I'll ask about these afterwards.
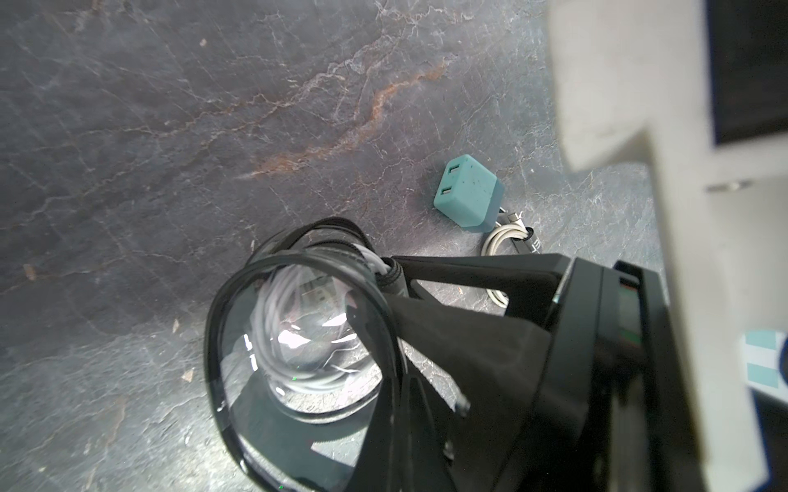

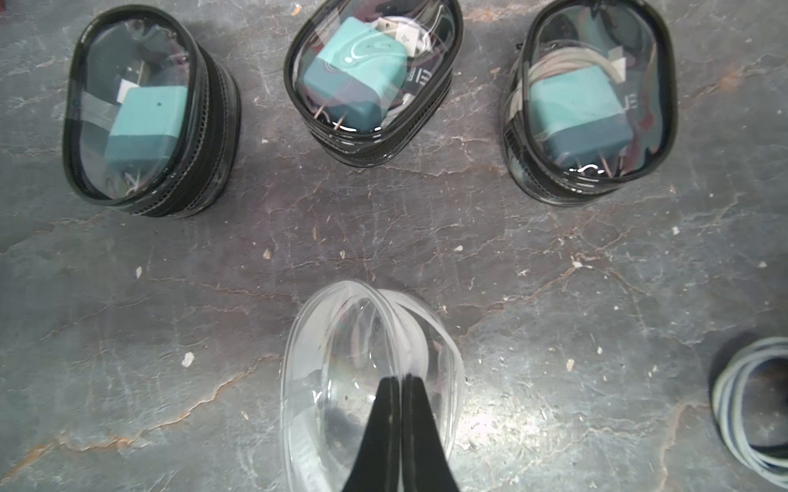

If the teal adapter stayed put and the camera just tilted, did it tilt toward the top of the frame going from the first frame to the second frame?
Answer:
no
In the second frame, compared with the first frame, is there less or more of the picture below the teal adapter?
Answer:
more
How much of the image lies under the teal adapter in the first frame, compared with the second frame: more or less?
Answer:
less
